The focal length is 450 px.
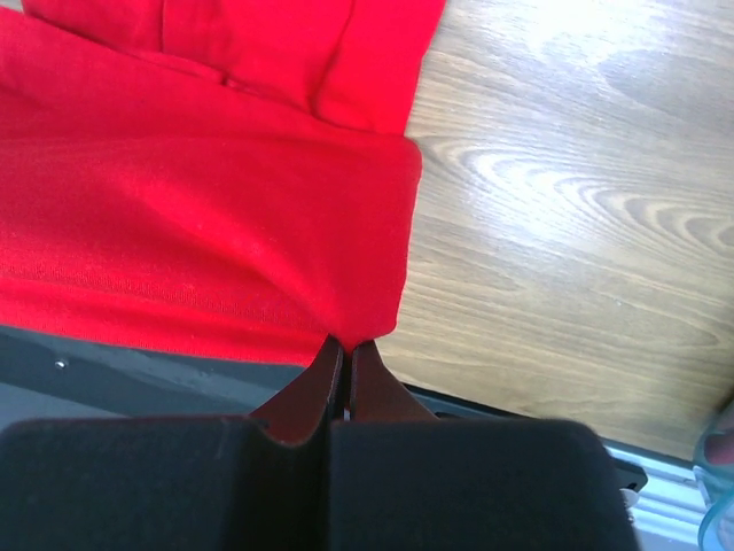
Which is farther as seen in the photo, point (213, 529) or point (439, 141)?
point (439, 141)

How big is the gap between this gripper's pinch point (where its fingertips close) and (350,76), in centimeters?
16.4

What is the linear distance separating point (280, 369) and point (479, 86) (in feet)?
0.853

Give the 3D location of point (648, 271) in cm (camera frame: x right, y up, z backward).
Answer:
(18.7, 0.4, -29.9)

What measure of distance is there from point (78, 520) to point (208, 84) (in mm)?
261

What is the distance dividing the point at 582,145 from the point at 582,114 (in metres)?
0.018

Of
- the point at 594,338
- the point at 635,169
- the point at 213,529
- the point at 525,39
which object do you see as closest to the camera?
the point at 213,529

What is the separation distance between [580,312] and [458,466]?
1.063ft

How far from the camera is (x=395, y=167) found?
0.245m

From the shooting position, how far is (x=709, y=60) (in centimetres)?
23.5

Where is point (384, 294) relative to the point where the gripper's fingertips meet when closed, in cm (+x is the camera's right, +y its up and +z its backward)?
(1.1, 1.4, -0.4)

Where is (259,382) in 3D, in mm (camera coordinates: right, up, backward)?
(-94, -90, -385)

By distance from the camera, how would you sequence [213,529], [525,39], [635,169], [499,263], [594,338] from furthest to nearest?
1. [594,338]
2. [499,263]
3. [635,169]
4. [525,39]
5. [213,529]

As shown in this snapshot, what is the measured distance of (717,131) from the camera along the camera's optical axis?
251 millimetres

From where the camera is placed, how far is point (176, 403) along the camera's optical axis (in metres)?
0.408

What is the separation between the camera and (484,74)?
9.79 inches

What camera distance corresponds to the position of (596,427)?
375mm

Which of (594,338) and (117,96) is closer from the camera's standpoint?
(117,96)

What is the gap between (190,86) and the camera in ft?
0.811

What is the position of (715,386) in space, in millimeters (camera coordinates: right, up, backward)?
(265, -83, -341)

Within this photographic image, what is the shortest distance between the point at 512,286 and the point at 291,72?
0.649 feet

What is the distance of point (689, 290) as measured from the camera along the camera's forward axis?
0.995 ft

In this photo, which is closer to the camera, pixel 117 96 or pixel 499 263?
pixel 117 96

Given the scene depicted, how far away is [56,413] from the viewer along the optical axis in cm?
43.1

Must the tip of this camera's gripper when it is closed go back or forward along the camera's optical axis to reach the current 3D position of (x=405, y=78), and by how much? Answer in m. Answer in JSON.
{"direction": "forward", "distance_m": 0.098}

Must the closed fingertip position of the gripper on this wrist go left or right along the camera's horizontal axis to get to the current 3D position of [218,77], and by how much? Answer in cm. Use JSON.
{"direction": "left", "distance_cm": 7.8}
